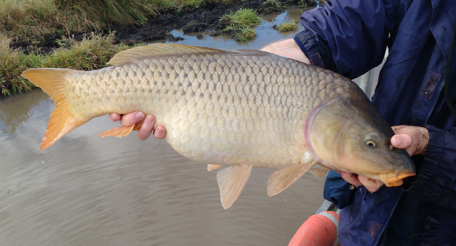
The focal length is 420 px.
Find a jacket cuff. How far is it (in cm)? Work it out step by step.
Position in the image: (430, 162)
Edges: (422, 192), (439, 130)
Size in pixels = √((439 − 422)² + (192 − 130)²) = 64 px
Real size ≈ 11.3 cm
Distance from the camera = focal length × real size / size in pixels = 420 × 11.3 / 64 = 74.2 cm
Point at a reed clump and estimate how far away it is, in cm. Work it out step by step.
Position in the image: (242, 23)
Edges: (220, 21), (258, 24)
Size in pixels = √((258 − 220)² + (24 − 21)²) = 38 px
Real size ≈ 31.2 cm
Distance from the camera = focal length × real size / size in pixels = 420 × 31.2 / 38 = 344.8 cm
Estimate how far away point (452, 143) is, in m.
0.713
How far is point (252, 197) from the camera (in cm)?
142.2
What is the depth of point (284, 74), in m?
0.764
